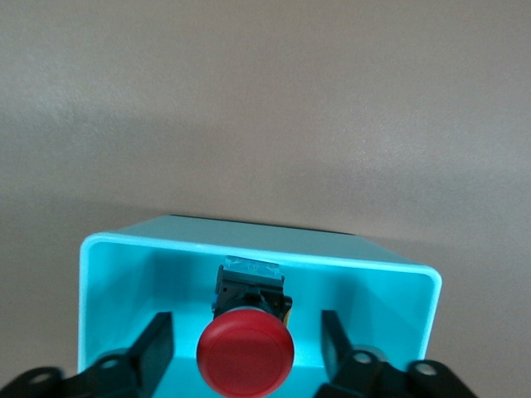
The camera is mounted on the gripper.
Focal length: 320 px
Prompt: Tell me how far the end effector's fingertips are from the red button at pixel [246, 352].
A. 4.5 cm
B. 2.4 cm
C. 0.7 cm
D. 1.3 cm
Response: A. 4.5 cm

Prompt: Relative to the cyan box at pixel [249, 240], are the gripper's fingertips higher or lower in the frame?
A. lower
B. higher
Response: A. lower

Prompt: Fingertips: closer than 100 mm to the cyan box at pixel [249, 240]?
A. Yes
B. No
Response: A. Yes

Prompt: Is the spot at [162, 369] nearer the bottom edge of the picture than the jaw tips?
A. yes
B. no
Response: A. yes

